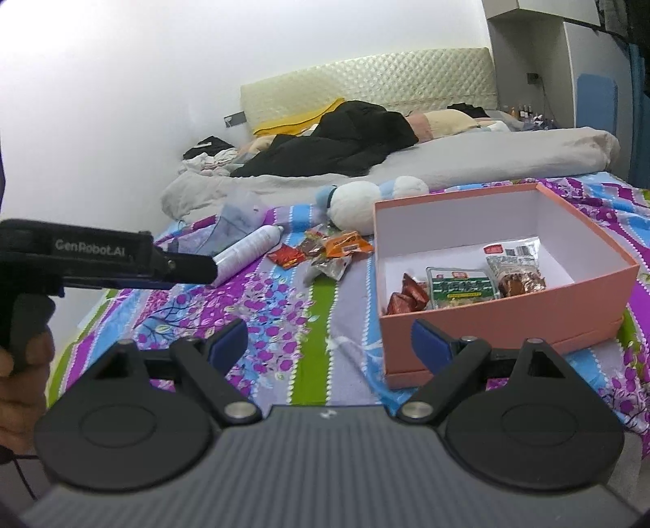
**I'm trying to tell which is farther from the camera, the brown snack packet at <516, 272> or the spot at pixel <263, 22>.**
the spot at pixel <263, 22>

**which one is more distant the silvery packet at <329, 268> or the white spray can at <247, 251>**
the white spray can

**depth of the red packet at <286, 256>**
roughly 64 centimeters

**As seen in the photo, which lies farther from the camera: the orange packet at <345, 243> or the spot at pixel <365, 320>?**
the orange packet at <345, 243>

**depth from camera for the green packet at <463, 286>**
roughly 39 centimeters

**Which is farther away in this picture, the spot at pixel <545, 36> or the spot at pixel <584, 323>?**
the spot at pixel <545, 36>

